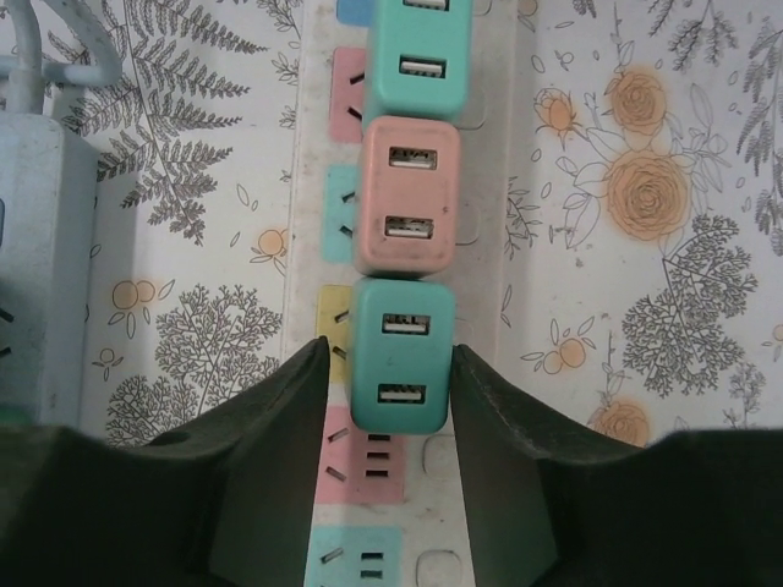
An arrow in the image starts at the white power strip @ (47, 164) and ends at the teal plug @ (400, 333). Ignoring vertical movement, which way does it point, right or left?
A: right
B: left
A
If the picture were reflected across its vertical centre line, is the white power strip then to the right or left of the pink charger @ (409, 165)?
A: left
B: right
B
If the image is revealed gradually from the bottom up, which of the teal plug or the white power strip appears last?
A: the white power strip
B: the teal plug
A
